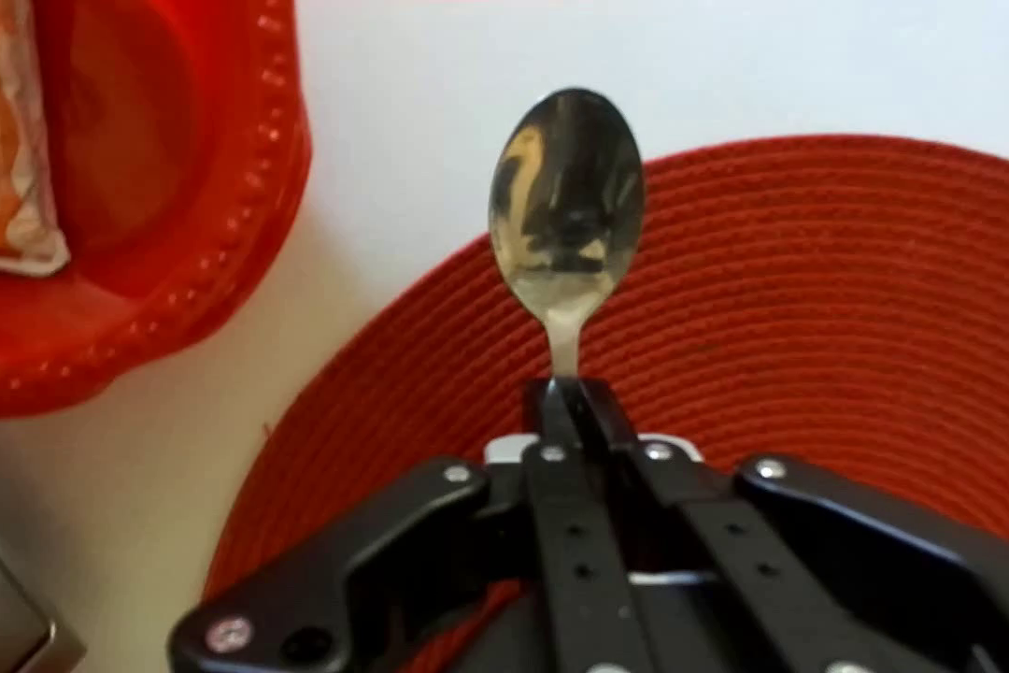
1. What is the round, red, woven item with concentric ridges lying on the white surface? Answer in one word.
Placemat
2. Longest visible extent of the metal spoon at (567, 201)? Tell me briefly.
It's 2.3 in long.
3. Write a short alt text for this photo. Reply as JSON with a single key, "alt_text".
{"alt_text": "A black robotic gripper holding a shiny metal spoon above a round red woven placemat, with part of a red dish at the upper left."}
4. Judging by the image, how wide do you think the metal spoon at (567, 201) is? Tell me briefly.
1.4 in, roughly.
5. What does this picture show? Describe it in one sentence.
A black gripper holds a metal spoon over a round red mat on a white surface, with a red dish containing a packaged item partly visible at the upper left.
